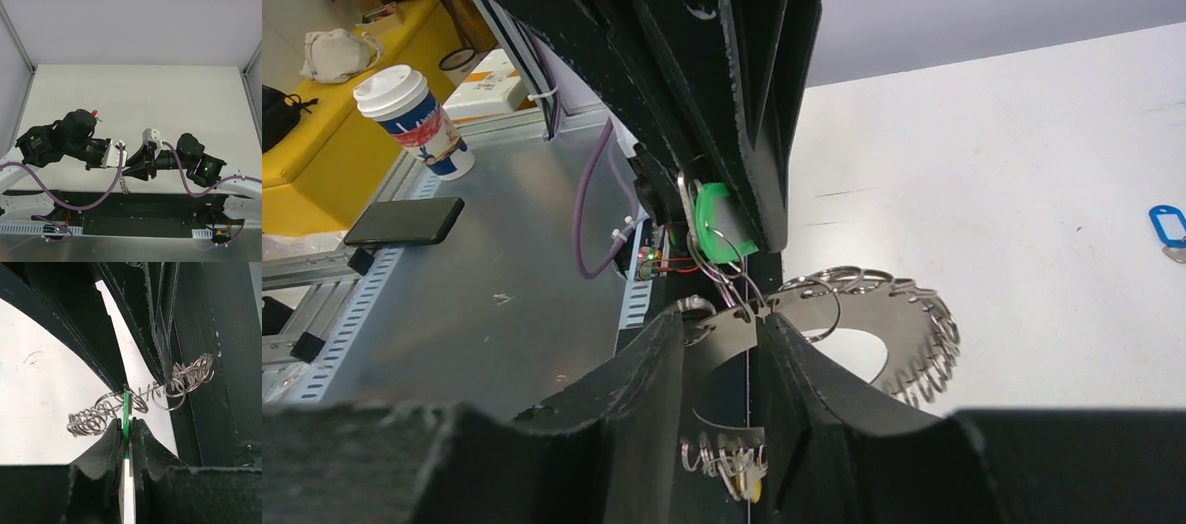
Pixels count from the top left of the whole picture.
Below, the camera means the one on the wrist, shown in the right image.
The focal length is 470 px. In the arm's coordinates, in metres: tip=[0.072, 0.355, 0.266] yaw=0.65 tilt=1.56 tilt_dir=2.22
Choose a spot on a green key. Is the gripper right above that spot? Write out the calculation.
Green key: pixel (718, 218)
Where the gripper would land: (722, 328)
Offset right in the image ≈ 0.007 m
Offset up in the image ≈ 0.012 m
Image right, in the arm's axes = (cos(yaw), sin(yaw)) = (cos(0.65), sin(0.65)) = (0.796, 0.605)
Image up, in the arm's axes = (-sin(yaw), cos(yaw)) = (-0.605, 0.796)
Move = offset right × image right + offset up × image up = 0.007 × (0.796, 0.605) + 0.012 × (-0.605, 0.796) = (-0.002, 0.014) m
New position = tip + move = (0.072, 0.355) + (-0.002, 0.014) = (0.070, 0.369) m
Length of the move = √((-0.002)² + 0.014²) = 0.014 m
Lined up (within 0.02 m)? 0.014 < 0.02, so yes
